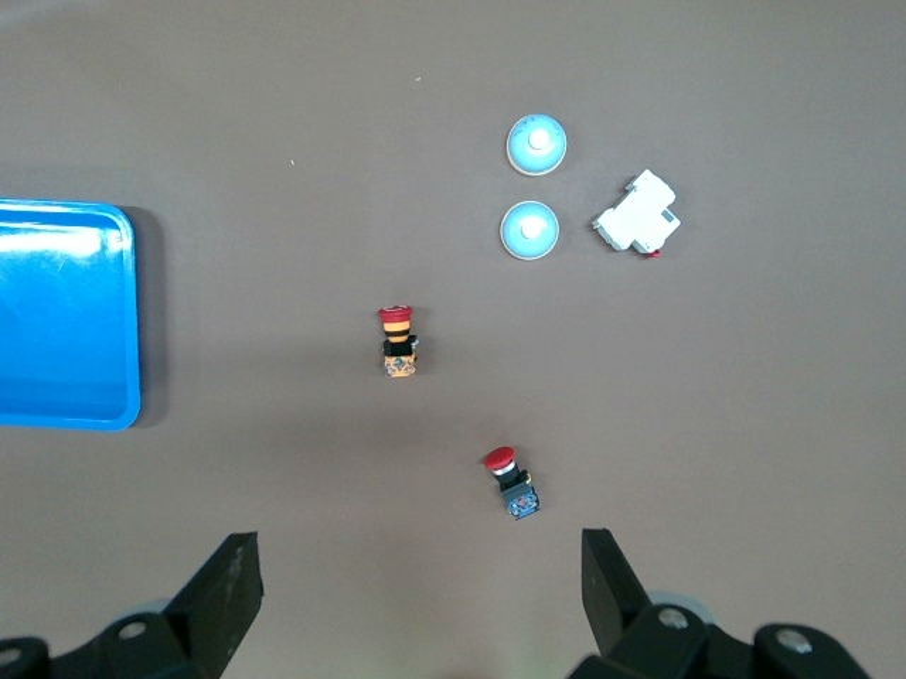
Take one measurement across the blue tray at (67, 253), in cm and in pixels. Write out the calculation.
Physical size ≈ 26.1 cm
Opposite edges: (70, 202), (70, 427)
Size in pixels = 427 − 202 = 225 px
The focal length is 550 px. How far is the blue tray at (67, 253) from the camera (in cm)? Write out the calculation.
Depth = focal length × physical size / size in pixels = 550 × 26.1 / 225 = 63.8 cm
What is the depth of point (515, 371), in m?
0.635
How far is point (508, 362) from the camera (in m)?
0.634
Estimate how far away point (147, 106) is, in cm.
61.5
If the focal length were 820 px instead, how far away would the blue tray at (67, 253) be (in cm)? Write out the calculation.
Depth = focal length × physical size / size in pixels = 820 × 26.1 / 225 = 95.1 cm
